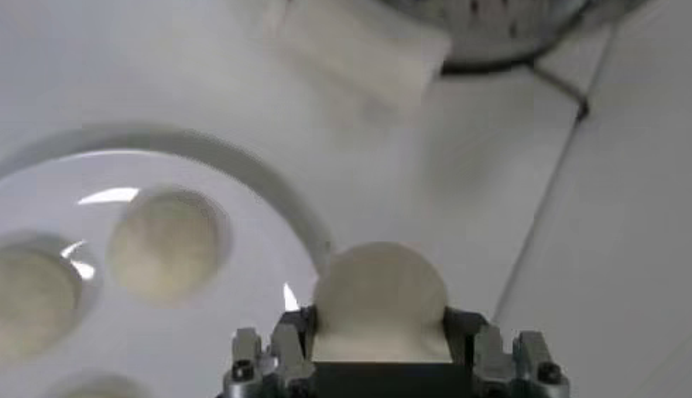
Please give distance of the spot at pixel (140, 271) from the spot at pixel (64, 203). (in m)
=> My estimate is 0.079 m.
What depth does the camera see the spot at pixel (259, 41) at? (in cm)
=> Looks like 42.2 cm.
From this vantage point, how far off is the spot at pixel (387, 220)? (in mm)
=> The spot at pixel (387, 220) sits about 458 mm away.
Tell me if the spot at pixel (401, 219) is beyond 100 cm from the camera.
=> Nope
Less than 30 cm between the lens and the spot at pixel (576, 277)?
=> Nope
